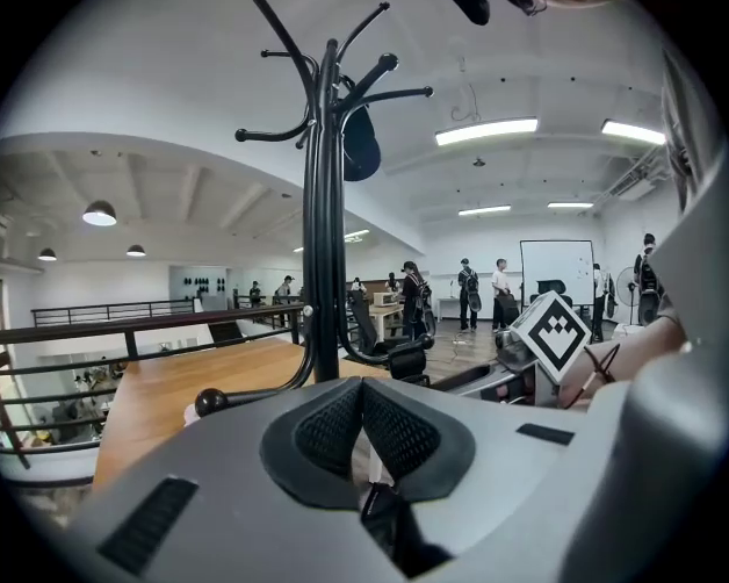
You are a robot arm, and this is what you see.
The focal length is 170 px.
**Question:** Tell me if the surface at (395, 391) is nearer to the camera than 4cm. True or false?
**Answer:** False

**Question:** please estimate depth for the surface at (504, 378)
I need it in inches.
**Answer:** ~5.6in

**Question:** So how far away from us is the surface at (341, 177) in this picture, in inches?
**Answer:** ~7.6in

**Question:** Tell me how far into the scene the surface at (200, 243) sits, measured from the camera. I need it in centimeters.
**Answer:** ~352.0cm

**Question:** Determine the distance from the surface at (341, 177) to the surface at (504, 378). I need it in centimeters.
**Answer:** ~29.0cm

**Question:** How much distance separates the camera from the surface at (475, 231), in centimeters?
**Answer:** ~420.1cm

